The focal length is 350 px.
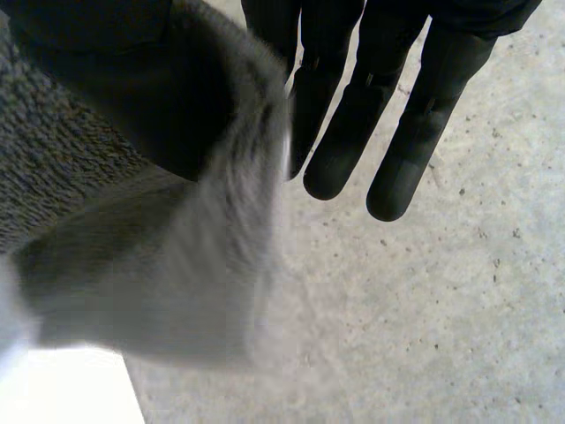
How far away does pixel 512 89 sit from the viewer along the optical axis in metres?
0.567

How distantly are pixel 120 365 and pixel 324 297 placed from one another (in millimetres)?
327

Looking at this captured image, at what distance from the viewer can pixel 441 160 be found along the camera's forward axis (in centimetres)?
55.9

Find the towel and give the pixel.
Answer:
(159,283)

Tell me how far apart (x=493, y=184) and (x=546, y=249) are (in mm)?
133

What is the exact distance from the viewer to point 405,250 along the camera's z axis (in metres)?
0.550

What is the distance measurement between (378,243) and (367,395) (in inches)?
9.28

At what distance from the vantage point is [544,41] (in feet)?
1.876

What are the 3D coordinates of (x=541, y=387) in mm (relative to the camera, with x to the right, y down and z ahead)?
(407, 276, 535)

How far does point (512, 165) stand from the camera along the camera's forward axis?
0.558 meters

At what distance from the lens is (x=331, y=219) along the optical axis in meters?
0.553

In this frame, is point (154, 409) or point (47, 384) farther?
point (154, 409)

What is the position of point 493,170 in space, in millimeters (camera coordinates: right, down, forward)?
(347, -62, 558)

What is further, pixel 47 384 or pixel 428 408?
pixel 428 408

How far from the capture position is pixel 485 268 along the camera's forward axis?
1.799 feet

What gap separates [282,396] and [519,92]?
0.621 meters

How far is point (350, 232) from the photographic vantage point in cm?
55.2
